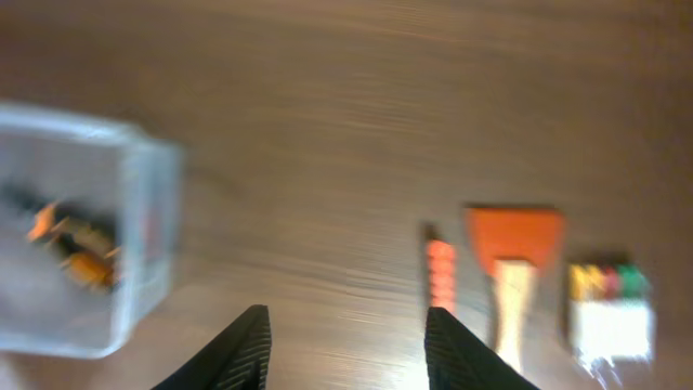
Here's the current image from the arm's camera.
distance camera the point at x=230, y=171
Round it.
0.37 meters.
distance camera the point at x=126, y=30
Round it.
0.36 meters.
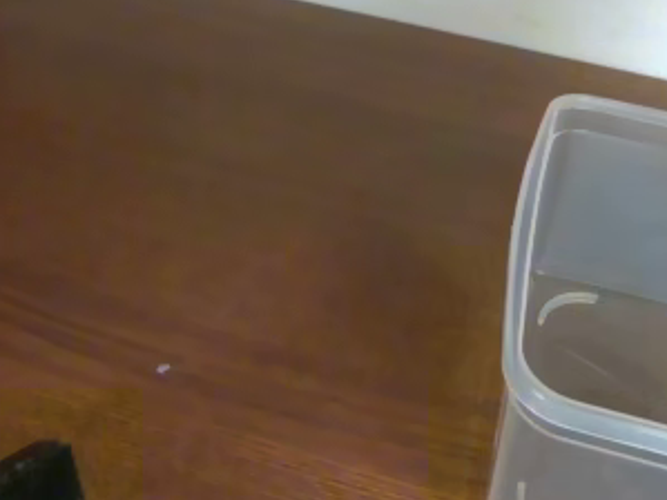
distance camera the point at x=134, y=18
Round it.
0.60 meters.
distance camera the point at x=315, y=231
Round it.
0.40 meters.
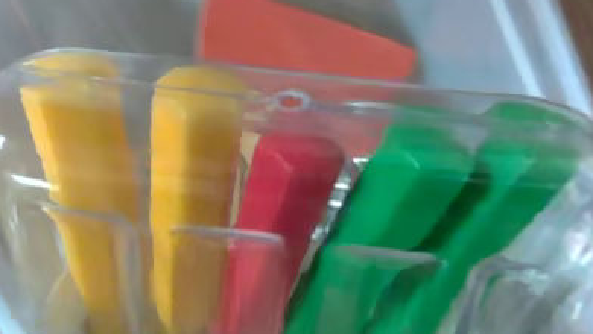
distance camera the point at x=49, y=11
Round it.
0.22 meters.
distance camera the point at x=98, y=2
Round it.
0.22 meters.
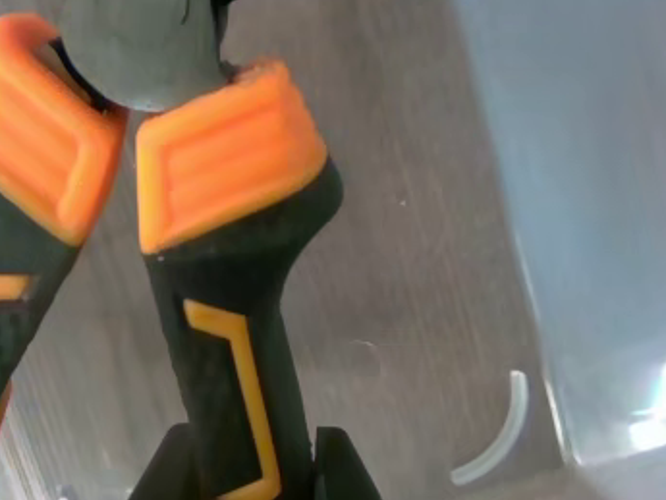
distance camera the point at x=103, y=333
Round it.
0.18 meters.
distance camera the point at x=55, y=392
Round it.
0.18 meters.
